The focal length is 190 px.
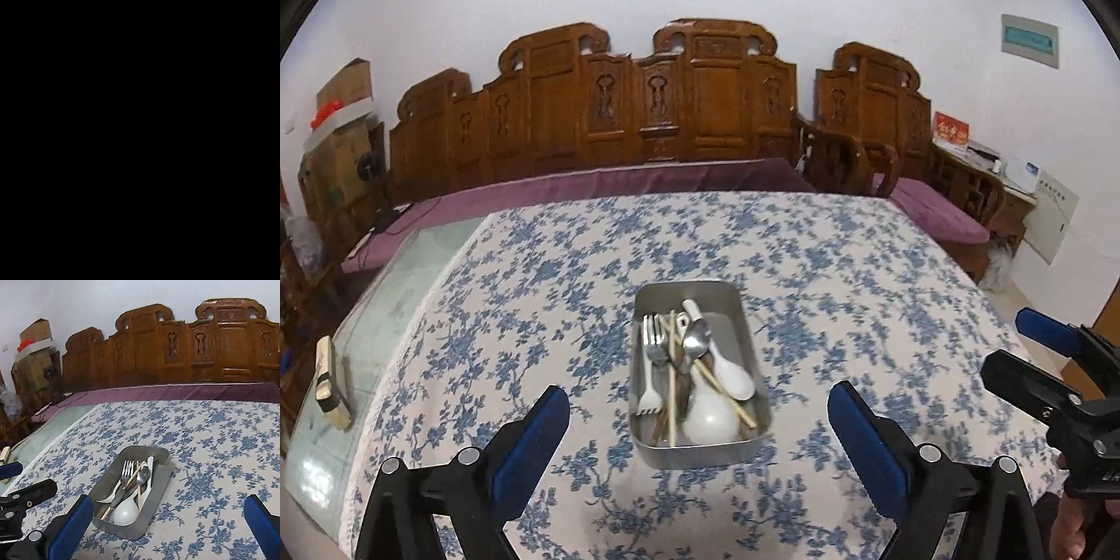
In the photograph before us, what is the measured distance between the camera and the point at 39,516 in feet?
1.23

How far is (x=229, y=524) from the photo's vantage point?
25.6cm

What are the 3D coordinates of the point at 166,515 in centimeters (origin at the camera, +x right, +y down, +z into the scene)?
(4.6, 17.8, 31.2)

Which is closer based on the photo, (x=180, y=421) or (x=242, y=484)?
(x=242, y=484)

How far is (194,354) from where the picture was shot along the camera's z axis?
1294 millimetres

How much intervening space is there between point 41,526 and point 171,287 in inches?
63.99

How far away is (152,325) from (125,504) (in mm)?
1418

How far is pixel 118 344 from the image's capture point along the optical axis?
1.59 meters

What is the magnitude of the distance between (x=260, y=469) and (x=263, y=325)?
1.17m

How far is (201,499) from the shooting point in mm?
325

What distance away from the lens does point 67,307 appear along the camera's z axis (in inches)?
66.75

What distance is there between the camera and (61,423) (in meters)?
0.89

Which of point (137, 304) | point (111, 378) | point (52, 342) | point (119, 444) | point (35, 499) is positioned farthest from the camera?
point (52, 342)

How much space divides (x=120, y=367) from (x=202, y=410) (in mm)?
1140

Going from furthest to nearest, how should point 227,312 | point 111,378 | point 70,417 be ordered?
point 111,378 → point 227,312 → point 70,417

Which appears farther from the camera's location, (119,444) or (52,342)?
(52,342)

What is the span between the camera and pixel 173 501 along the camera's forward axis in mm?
338

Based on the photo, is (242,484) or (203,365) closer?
(242,484)

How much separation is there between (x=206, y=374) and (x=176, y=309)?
1.937 ft

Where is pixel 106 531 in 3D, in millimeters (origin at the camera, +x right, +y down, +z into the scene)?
(-70, 203, 300)

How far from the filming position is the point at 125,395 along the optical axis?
1393 mm

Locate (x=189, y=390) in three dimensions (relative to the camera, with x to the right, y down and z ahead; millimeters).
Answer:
(321, -201, 1188)

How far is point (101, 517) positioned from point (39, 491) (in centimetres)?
23.9
